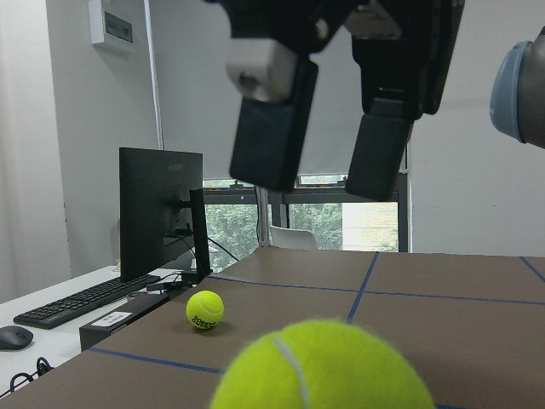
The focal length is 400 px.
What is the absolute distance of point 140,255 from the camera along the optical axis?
984mm

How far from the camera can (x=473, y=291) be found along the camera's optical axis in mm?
865

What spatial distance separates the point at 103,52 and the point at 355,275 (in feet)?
7.101

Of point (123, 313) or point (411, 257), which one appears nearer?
point (123, 313)

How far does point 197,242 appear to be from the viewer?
3.844ft

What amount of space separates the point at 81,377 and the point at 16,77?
210.9cm

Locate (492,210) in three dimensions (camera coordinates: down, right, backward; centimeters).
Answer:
(2.1, 119.5, -214.5)

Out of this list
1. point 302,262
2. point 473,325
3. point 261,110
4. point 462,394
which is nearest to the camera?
point 261,110

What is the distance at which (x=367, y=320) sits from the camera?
0.734 m

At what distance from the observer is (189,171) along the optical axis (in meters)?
1.255

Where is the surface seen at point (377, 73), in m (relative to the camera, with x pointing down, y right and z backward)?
(-0.076, 0.060, -0.226)

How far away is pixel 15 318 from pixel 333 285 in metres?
0.847

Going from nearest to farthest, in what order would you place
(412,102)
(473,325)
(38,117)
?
(412,102), (473,325), (38,117)

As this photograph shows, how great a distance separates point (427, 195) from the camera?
7.396 ft

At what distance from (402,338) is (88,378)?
48.9 cm

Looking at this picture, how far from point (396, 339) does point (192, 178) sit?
841mm

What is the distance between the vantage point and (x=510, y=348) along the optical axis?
60.7 centimetres

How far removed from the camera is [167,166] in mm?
1115

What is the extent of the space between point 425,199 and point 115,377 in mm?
2036

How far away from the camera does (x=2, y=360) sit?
0.846 meters

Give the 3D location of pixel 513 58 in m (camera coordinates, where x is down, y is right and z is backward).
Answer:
(-0.115, 0.187, -0.305)

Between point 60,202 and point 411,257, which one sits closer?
point 411,257

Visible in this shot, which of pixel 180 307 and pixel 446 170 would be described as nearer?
pixel 180 307
